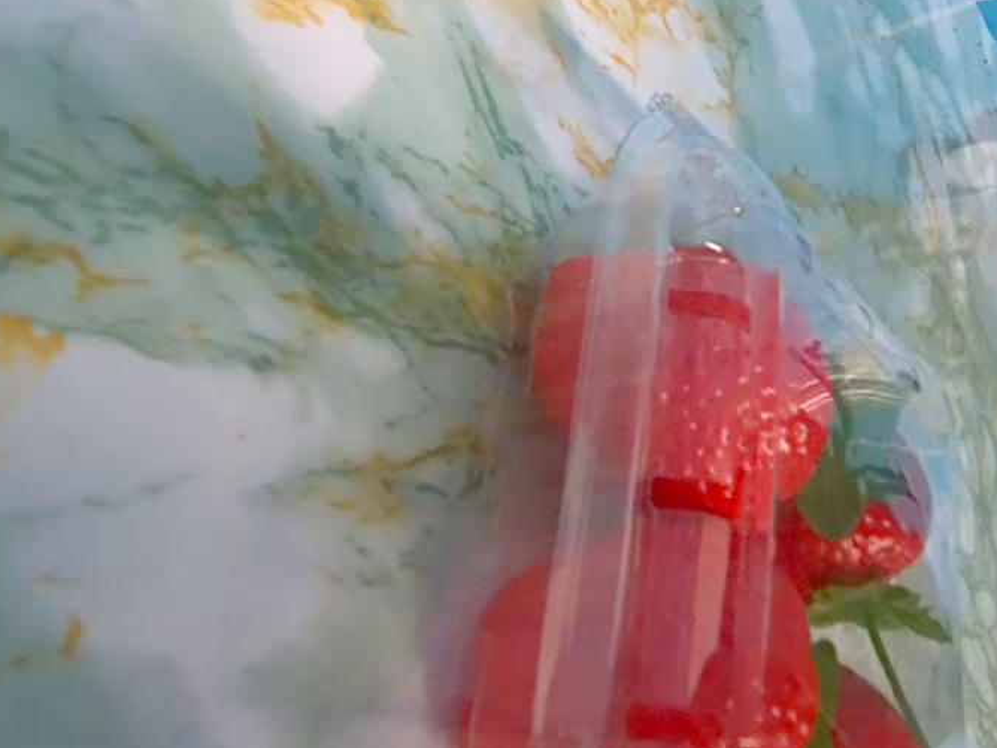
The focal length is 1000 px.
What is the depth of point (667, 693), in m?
0.120
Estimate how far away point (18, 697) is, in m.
0.086
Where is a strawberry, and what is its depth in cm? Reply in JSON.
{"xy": [712, 684], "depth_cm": 12.2}
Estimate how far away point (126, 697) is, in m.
0.093
